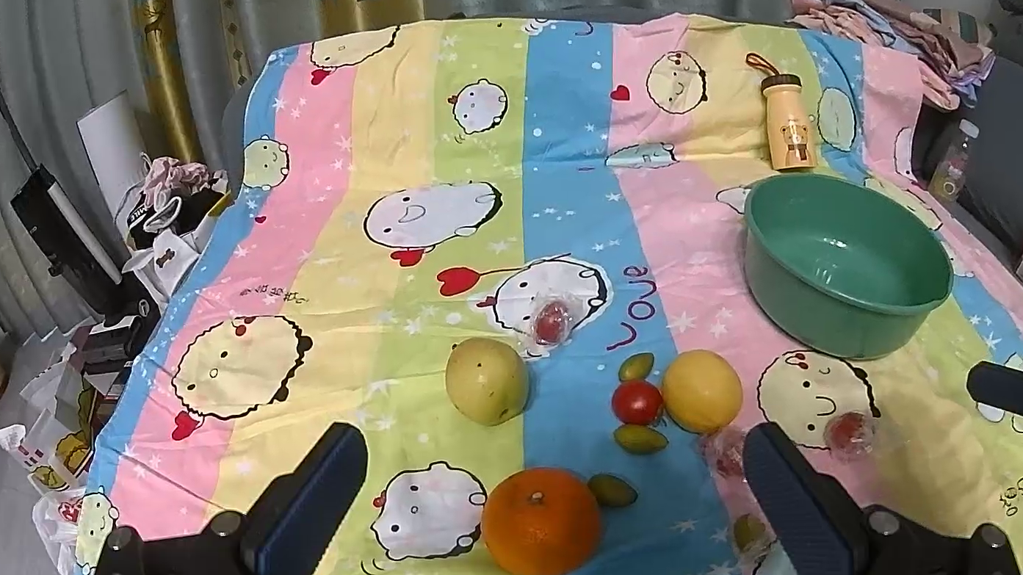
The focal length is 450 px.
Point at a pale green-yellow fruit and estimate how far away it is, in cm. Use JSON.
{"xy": [485, 382], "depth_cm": 27.7}
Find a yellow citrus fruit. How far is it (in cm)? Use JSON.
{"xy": [700, 389], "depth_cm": 26.8}
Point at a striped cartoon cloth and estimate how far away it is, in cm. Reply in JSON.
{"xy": [442, 126], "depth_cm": 57.6}
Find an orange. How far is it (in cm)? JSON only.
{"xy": [543, 522], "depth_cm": 20.3}
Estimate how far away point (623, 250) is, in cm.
44.5
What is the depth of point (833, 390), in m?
0.299
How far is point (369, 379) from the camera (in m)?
0.329
